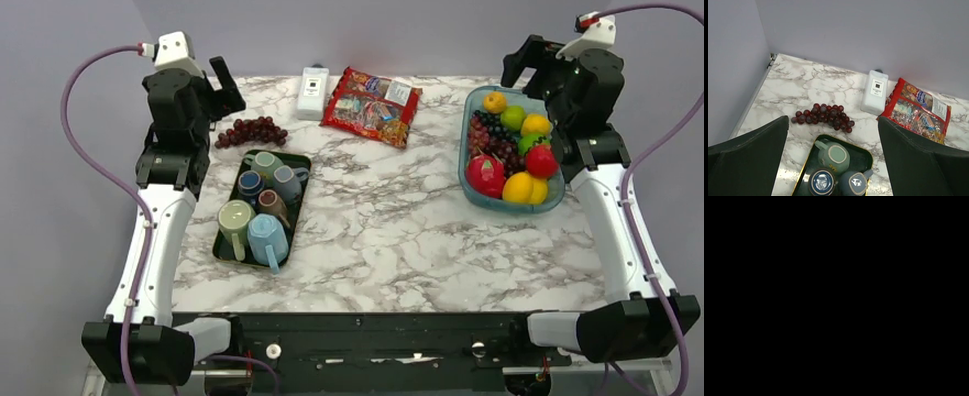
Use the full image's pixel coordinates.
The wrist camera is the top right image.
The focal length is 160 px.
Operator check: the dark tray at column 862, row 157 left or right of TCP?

From what I can see, right.

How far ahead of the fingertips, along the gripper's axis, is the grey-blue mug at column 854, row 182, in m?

Roughly 0.006 m.

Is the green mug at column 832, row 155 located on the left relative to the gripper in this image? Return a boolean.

True

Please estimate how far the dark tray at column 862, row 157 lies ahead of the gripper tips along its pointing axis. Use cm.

Approximately 9.5 cm.

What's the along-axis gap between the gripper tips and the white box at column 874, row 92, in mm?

About 297 mm, forward only.

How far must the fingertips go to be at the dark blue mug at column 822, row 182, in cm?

Around 27.0 cm to the dark blue mug at column 822, row 182.

